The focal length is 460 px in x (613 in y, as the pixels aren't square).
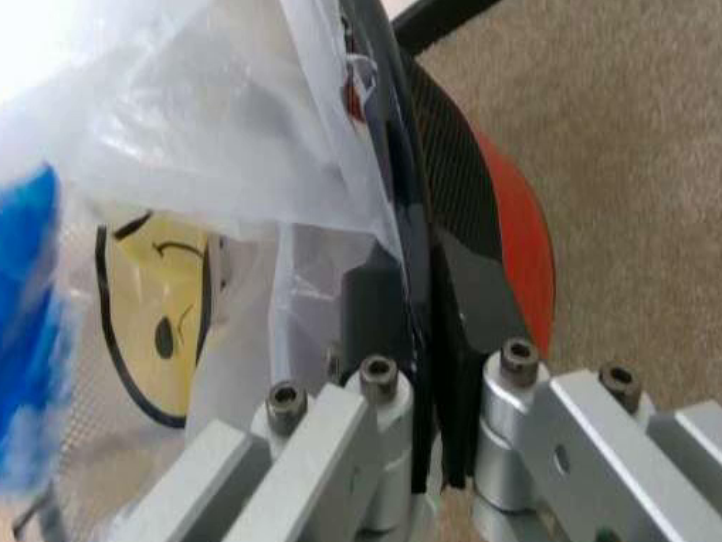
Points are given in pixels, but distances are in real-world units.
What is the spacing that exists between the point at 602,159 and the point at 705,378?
0.491 ft

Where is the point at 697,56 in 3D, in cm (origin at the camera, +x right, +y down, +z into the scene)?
(26.9, -12.9, 35.9)

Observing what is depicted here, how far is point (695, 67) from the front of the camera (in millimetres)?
359

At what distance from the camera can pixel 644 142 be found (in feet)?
1.22

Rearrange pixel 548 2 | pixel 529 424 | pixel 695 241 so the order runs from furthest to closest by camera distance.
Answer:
pixel 548 2 > pixel 695 241 > pixel 529 424

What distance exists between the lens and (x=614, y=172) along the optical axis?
383mm

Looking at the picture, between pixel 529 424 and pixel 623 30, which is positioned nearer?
pixel 529 424

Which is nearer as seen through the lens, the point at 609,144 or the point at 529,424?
the point at 529,424

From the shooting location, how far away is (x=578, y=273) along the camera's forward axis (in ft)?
1.27

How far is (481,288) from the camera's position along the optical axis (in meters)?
0.11

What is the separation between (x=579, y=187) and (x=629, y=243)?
0.06m

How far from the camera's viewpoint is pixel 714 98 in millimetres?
348

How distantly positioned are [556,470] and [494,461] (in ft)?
0.05

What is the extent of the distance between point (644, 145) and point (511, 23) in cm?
16.4

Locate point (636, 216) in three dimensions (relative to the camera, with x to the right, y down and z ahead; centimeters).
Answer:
(22.2, -3.3, 36.8)

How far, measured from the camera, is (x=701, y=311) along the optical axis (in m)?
0.33

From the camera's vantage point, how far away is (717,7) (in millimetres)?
355
